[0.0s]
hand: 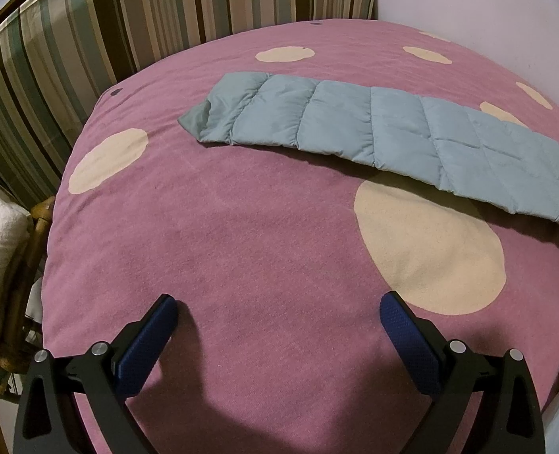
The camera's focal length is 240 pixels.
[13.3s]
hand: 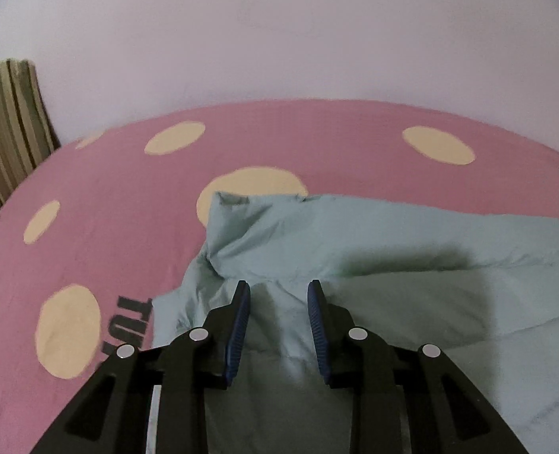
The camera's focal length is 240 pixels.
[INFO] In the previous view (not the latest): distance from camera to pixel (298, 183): 15 cm
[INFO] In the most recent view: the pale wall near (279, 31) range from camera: 31 cm
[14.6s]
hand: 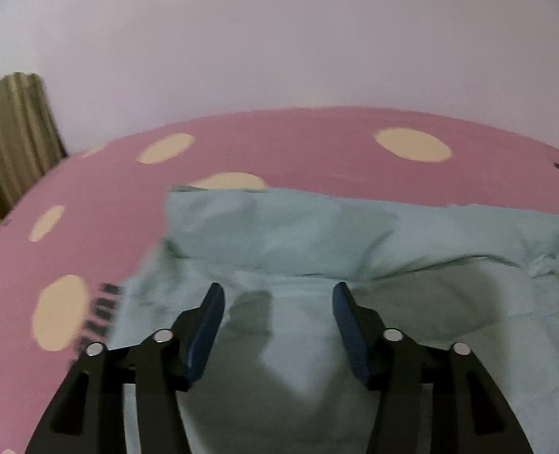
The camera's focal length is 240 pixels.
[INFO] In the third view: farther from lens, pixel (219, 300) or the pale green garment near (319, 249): the pale green garment near (319, 249)
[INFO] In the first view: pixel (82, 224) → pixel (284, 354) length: 18 cm
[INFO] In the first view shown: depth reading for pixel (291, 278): 12 cm
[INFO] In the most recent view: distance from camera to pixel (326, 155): 28 cm
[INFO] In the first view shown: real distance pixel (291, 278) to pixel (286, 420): 7 cm
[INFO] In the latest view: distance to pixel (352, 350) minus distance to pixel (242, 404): -2 cm
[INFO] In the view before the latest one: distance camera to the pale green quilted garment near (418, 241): 13 cm
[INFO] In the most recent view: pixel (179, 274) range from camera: 17 cm
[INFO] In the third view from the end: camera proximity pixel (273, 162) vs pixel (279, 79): pixel (273, 162)
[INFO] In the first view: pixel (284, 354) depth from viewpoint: 10 cm
